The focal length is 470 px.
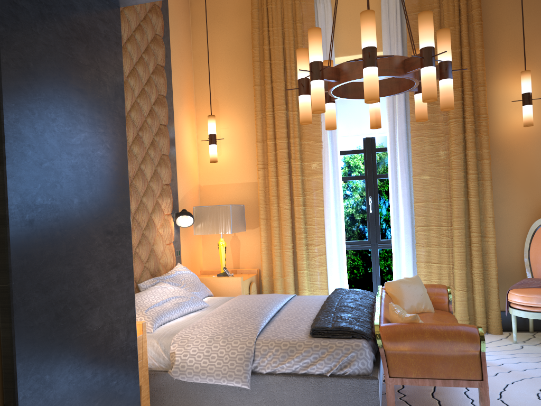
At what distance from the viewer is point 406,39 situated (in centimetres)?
495

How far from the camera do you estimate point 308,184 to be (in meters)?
5.12

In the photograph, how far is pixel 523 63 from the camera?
4732 millimetres

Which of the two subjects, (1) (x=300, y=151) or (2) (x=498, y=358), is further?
(1) (x=300, y=151)

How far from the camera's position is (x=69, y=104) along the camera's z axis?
1424 mm

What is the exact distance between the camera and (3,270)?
1169mm

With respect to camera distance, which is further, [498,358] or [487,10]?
[487,10]

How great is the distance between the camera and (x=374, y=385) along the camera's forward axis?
270 cm

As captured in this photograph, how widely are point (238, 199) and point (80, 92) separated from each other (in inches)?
158

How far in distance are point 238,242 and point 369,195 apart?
1.61 m

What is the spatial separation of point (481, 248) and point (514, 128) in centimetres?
127

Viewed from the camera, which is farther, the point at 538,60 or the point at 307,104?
the point at 538,60

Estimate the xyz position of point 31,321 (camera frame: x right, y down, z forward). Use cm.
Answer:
(-63, 29, 123)

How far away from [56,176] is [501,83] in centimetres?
470

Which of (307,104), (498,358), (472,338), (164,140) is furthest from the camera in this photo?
(164,140)

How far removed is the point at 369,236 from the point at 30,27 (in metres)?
4.53

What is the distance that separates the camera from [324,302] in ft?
12.1

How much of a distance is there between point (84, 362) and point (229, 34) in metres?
4.78

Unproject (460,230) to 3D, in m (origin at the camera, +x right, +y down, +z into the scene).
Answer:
(1.90, 0.18, 4.68)

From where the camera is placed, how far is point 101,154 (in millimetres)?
1574

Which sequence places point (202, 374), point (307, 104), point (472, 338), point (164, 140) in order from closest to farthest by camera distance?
point (472, 338), point (202, 374), point (307, 104), point (164, 140)

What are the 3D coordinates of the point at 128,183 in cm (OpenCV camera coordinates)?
(-52, -11, 173)

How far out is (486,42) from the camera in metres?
4.81
